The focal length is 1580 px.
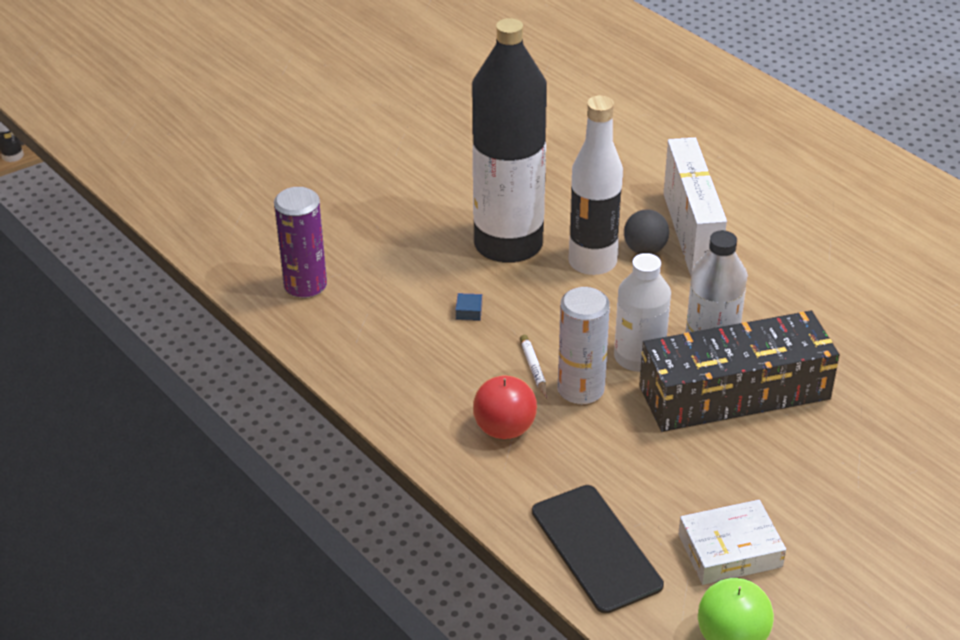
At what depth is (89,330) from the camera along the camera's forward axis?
140.0 cm

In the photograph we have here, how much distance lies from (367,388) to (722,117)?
0.709 m

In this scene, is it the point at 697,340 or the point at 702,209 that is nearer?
the point at 697,340

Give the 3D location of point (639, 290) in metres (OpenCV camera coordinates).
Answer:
(0.176, -0.033, 1.742)

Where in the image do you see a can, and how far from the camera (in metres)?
(583, 345), 1.704 metres

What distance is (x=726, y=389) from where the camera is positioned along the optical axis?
171.5 cm

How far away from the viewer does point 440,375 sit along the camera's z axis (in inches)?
71.10

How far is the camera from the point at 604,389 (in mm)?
1779

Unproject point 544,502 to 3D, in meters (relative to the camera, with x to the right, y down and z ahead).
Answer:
(0.067, 0.190, 1.649)

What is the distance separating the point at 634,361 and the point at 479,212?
28.2cm

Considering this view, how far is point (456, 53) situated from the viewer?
7.608 ft

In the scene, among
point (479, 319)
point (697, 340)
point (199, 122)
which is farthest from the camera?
point (199, 122)

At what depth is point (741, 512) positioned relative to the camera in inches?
63.37

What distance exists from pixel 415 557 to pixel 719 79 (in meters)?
0.966

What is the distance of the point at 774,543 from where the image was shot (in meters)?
1.579

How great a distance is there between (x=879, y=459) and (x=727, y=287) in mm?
247

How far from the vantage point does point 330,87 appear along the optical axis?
225.4 cm

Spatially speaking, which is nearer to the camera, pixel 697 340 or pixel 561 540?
pixel 561 540
